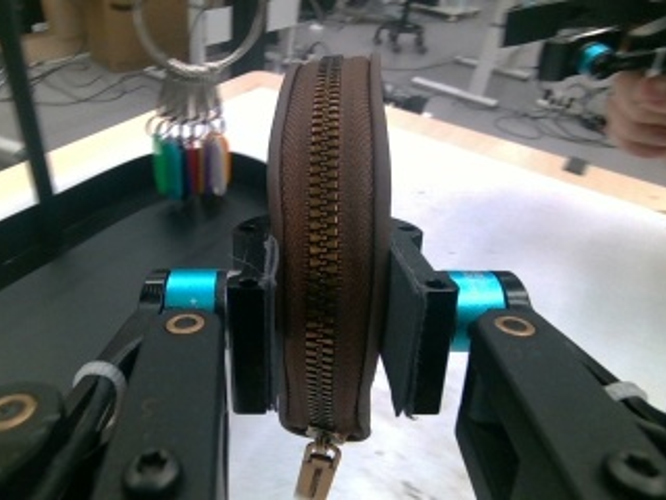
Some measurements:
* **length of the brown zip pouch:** 8.8 cm
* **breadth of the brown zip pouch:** 2.2 cm
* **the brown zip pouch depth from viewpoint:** 8.9 cm
